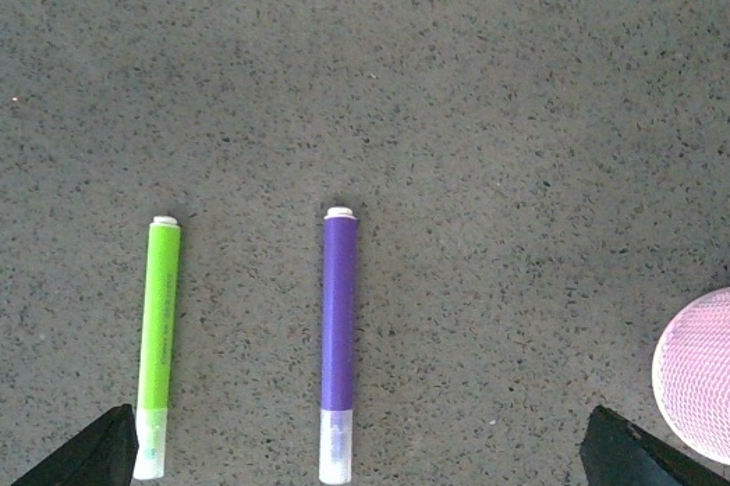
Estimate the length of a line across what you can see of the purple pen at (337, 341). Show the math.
True size ≈ 13.2 cm
Opposite edges: (334, 484), (341, 208)
Size in pixels = √((341 - 334)² + (484 - 208)²) = 276 px
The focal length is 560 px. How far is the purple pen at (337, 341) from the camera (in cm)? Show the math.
Distance from the camera = focal length × true size / size in pixels = 560 × 13.2 / 276 = 26.8 cm
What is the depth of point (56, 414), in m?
0.29
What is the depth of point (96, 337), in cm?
29.3
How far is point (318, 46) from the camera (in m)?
0.29
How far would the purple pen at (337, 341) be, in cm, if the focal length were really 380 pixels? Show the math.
Distance from the camera = focal length × true size / size in pixels = 380 × 13.2 / 276 = 18.2 cm
